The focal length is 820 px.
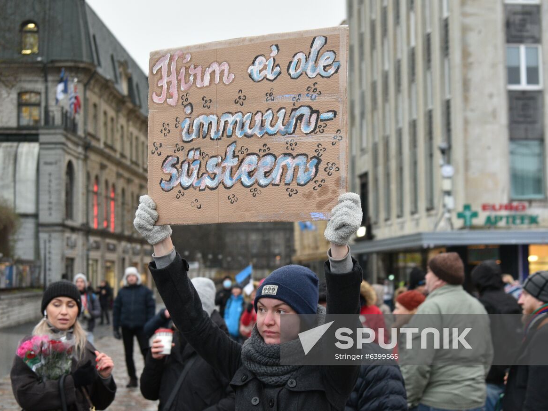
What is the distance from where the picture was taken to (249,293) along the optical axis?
1796 cm

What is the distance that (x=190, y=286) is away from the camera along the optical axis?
389 centimetres

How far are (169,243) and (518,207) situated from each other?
1022 inches

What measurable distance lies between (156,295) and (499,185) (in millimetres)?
45902

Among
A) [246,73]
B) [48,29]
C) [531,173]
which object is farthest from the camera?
[531,173]

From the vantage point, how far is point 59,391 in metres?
5.17

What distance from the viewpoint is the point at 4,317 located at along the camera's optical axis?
101ft

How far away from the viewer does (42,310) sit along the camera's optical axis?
5.83 metres

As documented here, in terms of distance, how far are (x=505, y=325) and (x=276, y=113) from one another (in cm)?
481

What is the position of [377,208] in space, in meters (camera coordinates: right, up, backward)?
(5.36, -0.16, -42.47)

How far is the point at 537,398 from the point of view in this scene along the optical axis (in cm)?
484

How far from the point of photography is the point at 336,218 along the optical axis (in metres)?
3.35

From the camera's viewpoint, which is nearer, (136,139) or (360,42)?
(360,42)

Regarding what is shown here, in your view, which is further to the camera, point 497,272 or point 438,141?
point 438,141

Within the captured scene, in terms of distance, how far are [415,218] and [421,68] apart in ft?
20.9

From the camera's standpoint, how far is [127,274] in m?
14.4

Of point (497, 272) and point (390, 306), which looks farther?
point (390, 306)

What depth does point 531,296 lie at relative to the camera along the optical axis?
216 inches

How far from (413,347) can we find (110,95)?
5071 centimetres

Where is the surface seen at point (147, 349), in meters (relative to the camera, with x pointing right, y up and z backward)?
(-1.04, -1.18, -6.70)

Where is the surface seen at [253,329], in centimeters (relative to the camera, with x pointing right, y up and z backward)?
(-10, -57, -376)

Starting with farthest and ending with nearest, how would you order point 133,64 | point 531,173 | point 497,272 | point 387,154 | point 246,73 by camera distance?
point 133,64, point 387,154, point 531,173, point 497,272, point 246,73

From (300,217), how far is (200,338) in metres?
0.76
